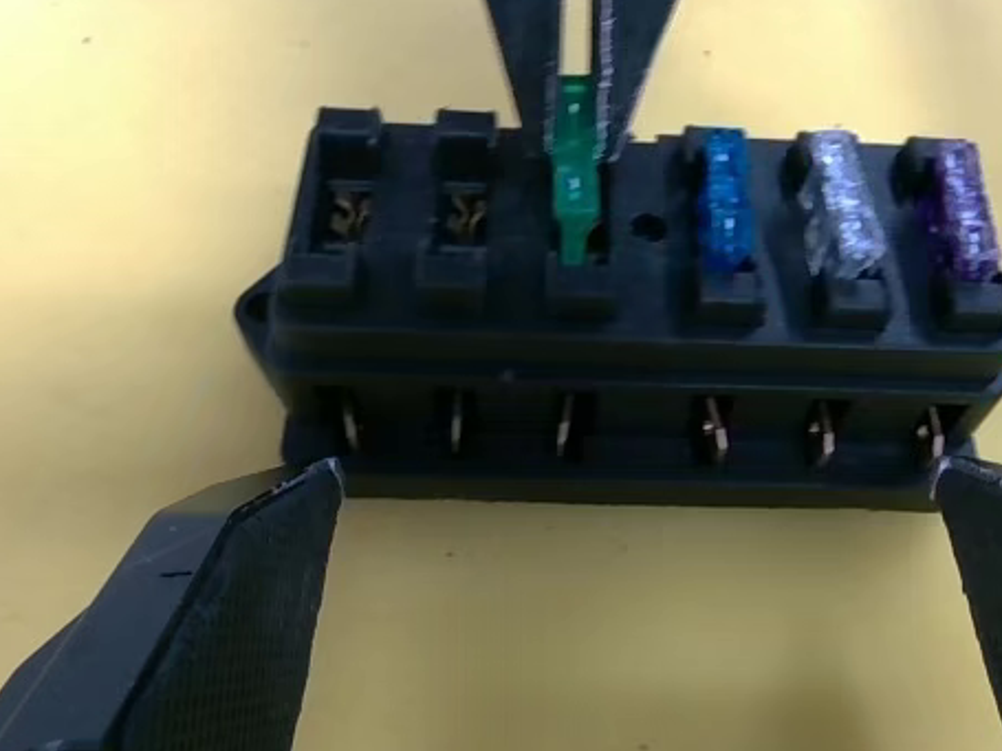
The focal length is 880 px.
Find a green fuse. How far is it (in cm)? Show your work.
Position in the image: (573, 133)
Endpoints: (571, 77), (579, 262)
Span in the image = sqrt((579 - 571)^2 + (262 - 77)^2) = 185 px
Real span: about 2.3 cm
Depth = focal length * real span / span in the image = 880 * 2.3 / 185 = 10.9 cm
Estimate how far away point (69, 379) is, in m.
0.13
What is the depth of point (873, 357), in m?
0.10
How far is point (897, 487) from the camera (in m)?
0.12
